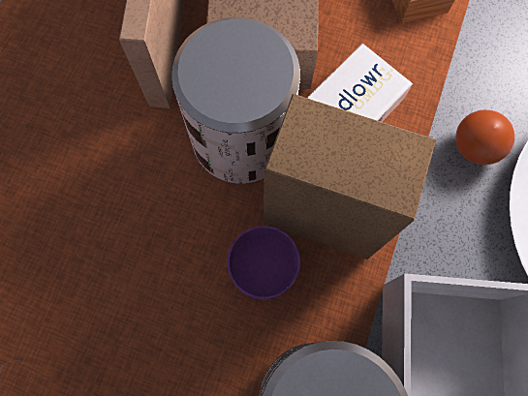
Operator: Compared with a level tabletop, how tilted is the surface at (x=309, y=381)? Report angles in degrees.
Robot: 0
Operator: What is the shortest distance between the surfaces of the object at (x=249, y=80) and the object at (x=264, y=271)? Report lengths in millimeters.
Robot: 37
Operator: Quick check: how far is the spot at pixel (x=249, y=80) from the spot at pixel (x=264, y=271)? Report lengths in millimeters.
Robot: 140
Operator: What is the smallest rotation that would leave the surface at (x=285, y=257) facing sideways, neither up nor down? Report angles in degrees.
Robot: 90
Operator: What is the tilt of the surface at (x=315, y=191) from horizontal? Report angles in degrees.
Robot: 89
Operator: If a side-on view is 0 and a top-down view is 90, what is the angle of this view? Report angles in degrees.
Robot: 75
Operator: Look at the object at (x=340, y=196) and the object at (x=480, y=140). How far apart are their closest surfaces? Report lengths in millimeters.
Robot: 63
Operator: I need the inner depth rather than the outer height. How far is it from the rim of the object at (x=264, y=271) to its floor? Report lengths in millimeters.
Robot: 21
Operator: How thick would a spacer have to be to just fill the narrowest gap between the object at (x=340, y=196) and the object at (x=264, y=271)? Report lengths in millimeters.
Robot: 5
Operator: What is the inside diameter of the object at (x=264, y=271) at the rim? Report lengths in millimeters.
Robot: 45
